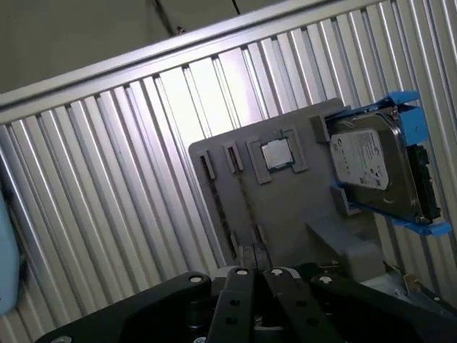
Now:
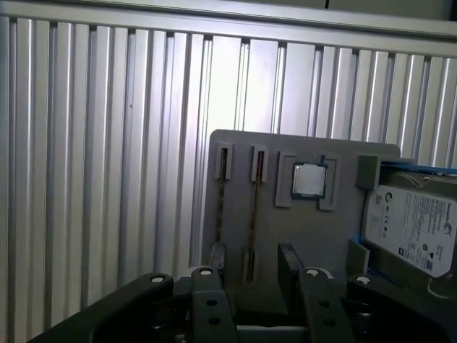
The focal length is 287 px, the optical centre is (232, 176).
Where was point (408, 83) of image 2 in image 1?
[326, 45]
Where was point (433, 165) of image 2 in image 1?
[373, 101]
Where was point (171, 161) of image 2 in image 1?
[167, 182]
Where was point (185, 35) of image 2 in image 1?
[138, 82]
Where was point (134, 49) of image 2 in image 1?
[104, 109]
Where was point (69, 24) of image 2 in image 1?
[49, 111]
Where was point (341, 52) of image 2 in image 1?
[263, 43]
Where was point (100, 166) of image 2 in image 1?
[115, 208]
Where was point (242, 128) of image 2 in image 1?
[210, 134]
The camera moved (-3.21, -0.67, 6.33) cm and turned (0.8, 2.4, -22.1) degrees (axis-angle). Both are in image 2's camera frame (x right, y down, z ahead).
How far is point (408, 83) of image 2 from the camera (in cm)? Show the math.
Match in image 1: (326, 45)
Lens distortion: small
With the camera's turn undone = (326, 45) rotated by (-0.8, -2.4, 22.1) degrees = (353, 93)
Shift in x = 353 - 408 = -55 px
Pixels from centre = 353 - 232 = 121 px
Depth = (focal length * move right - pixels from centre * move ahead) / shift = (287 * (-3.21) - 121 * 6.33) / (-55) = (-921.27 - 765.93) / (-55) = -1687.2 / (-55) = 30.7 cm
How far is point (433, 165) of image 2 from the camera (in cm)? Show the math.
Match in image 1: (373, 101)
Lens distortion: small
With the camera's turn undone = (373, 101) rotated by (-0.8, -2.4, 22.1) degrees = (375, 162)
Shift in x = 375 - 433 = -58 px
Pixels from centre = 375 - 232 = 143 px
Depth = (focal length * move right - pixels from centre * move ahead) / shift = (287 * (-3.21) - 143 * 6.33) / (-58) = (-921.27 - 905.19) / (-58) = -1826.46 / (-58) = 31.5 cm
